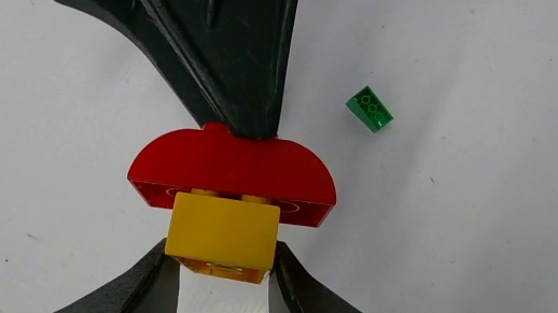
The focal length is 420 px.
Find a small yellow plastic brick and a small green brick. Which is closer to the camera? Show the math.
Small yellow plastic brick: pixel (222, 238), depth: about 12.1 cm
Small green brick: pixel (365, 104), depth: about 31.5 cm
Compare the depths: 12.1 < 31.5
Closer: small yellow plastic brick
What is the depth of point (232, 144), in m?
0.128
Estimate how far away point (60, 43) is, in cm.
42.4
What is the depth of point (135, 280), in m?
0.103
